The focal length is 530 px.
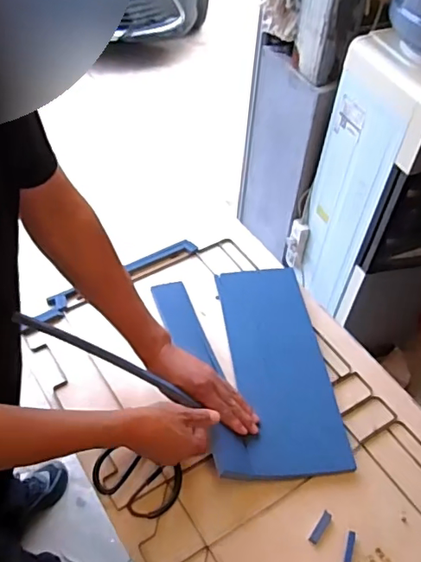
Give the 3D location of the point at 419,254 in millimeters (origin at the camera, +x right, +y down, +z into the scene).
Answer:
(590, -65, 1526)

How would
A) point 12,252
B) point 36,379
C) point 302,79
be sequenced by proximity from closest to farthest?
point 12,252 → point 36,379 → point 302,79

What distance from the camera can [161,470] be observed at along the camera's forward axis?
2.315 ft

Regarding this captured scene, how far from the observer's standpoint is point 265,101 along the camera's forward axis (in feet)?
5.234

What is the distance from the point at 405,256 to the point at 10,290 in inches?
45.14

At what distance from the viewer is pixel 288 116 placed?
152.0 cm

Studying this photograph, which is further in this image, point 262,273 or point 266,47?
point 266,47

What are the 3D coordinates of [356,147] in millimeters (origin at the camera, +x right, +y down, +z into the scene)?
(357, -319, 1348)

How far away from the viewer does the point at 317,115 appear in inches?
56.46

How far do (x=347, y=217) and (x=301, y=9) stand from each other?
0.518 metres

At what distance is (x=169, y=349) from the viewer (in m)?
0.744

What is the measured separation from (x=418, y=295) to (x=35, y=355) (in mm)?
1494

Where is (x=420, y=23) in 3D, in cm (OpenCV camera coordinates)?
(43.5, -52.6, 116.8)

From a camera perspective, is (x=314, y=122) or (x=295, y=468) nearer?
(x=295, y=468)

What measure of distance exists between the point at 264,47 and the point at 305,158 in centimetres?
31.6

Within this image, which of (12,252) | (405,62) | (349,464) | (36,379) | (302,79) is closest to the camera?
(12,252)

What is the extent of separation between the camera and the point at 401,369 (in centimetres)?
182.1

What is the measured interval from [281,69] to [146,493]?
119.8cm

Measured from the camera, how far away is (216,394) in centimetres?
72.1

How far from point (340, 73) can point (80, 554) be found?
1.432 metres

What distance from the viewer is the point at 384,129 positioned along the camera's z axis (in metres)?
1.236

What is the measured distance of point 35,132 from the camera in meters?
0.598

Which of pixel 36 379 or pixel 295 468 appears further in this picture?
pixel 36 379
